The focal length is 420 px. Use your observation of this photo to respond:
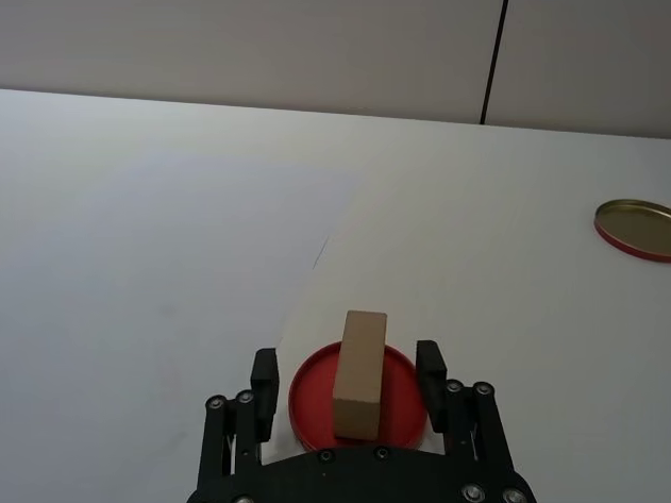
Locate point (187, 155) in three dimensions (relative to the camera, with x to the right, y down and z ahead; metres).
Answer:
(-0.141, -0.092, 0.400)

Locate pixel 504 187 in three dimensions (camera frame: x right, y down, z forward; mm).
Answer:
(139, -52, 344)

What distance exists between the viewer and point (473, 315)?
0.826 ft

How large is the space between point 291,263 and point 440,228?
0.371ft

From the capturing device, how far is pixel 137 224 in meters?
0.324

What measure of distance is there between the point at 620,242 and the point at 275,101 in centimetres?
36.4

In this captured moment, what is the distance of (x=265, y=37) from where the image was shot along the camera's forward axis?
0.431 metres

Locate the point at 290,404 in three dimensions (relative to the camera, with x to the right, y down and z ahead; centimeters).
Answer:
(-2.0, 6.8, 18.5)

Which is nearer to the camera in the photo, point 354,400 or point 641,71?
point 354,400

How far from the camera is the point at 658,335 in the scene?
235 mm

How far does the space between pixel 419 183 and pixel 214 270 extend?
0.595ft

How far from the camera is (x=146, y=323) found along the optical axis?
9.91 inches

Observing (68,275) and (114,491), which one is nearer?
(114,491)

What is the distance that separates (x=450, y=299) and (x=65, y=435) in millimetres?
220

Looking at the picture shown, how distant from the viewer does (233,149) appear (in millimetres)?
406

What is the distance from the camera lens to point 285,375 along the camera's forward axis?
224 mm

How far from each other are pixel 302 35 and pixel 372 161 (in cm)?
15.6

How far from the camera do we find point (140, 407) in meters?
0.210

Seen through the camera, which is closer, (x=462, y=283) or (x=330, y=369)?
(x=330, y=369)

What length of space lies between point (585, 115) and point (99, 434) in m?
0.465

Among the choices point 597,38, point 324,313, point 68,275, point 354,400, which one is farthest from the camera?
point 597,38

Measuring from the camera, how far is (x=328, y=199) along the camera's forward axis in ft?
1.121

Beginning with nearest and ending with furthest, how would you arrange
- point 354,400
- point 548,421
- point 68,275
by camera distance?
point 354,400 → point 548,421 → point 68,275
